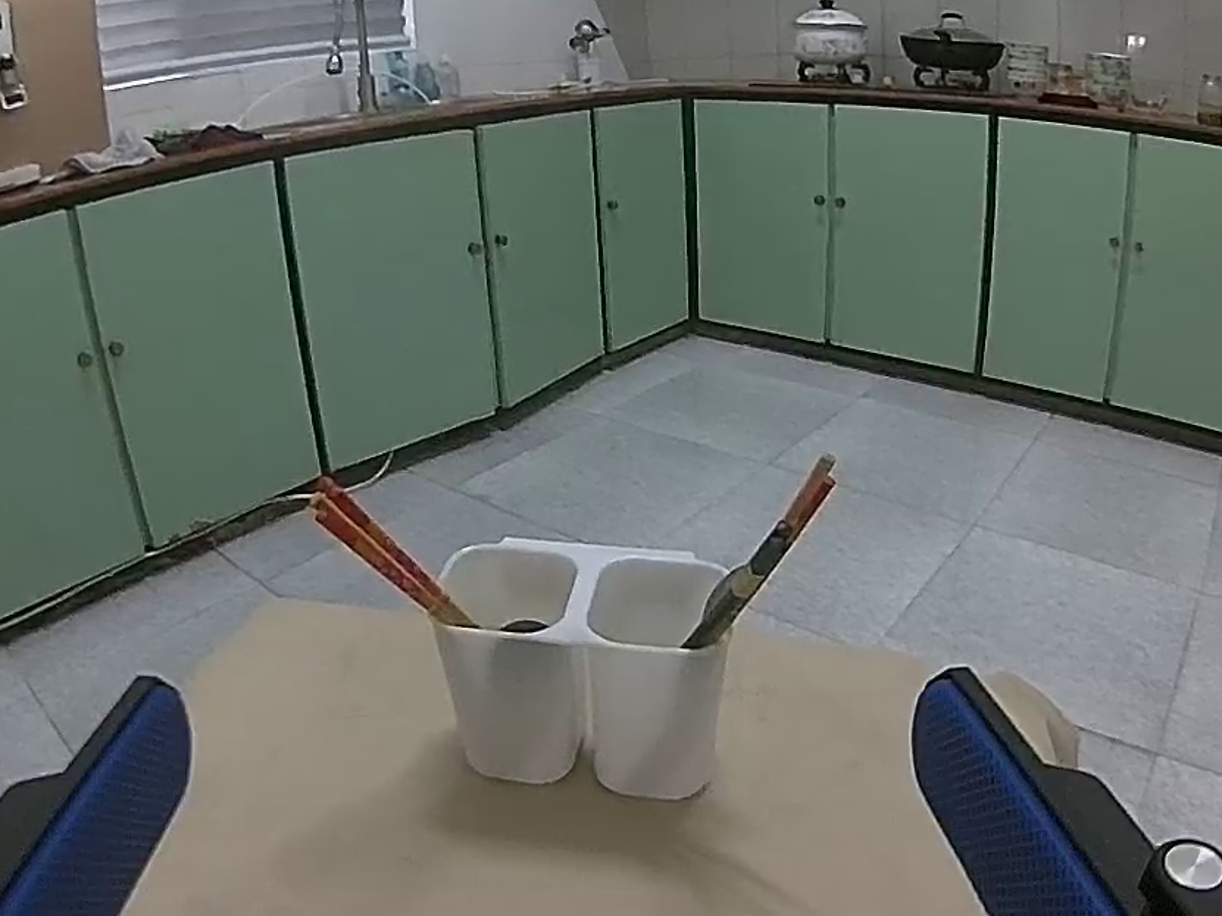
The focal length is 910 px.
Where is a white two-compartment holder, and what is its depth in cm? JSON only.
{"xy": [611, 677], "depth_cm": 42.6}
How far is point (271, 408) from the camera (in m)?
1.781
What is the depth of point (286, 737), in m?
0.529
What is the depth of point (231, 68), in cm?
206.8
